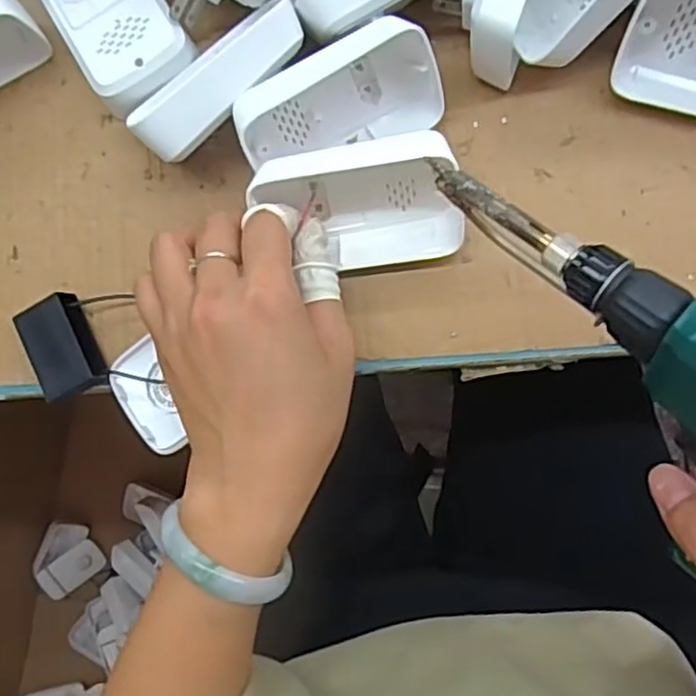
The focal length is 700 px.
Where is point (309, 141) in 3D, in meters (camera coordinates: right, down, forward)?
(-0.020, -0.104, 0.351)

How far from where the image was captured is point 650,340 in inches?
8.28

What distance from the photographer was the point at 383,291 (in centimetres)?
34.7

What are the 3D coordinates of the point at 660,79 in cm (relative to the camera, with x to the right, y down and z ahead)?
(15.1, -13.0, 34.2)

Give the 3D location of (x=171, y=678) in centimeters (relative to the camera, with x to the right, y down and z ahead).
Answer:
(-7.6, 14.2, 30.4)

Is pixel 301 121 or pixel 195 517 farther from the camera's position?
pixel 301 121

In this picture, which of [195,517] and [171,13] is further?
[171,13]

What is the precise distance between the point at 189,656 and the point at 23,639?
910mm

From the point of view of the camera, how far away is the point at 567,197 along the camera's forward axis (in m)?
0.343

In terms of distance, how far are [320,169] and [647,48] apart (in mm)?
167

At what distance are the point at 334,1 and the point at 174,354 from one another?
17.5cm

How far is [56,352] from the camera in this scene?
1.133 ft

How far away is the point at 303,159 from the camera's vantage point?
1.046 ft

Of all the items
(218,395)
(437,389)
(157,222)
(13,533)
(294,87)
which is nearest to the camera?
(218,395)

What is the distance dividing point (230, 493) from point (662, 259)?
226mm

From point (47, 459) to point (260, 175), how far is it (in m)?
0.938

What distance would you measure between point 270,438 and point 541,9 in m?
0.246

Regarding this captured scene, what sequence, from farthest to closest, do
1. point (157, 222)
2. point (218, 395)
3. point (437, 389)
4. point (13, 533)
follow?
1. point (13, 533)
2. point (437, 389)
3. point (157, 222)
4. point (218, 395)

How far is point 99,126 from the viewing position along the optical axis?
1.229ft

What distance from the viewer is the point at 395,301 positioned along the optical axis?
0.347 metres

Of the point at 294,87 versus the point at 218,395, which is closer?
the point at 218,395

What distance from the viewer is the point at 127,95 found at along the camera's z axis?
350 mm

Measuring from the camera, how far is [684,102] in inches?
13.31
